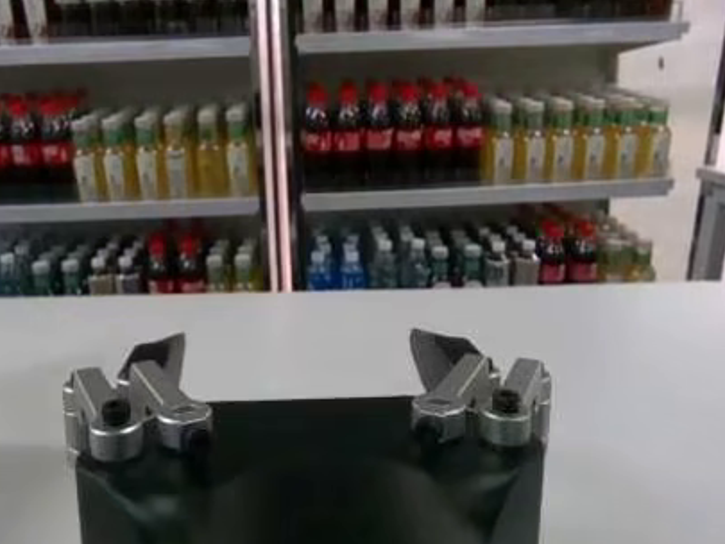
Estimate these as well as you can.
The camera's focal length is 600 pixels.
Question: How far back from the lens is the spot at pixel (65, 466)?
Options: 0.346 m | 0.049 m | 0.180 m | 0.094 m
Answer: 0.346 m

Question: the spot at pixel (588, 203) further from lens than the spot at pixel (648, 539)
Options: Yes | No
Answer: Yes

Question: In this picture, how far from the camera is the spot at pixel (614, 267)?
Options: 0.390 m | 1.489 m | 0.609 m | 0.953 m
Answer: 1.489 m

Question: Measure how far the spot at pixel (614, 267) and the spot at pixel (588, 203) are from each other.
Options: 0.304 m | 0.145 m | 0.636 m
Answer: 0.304 m

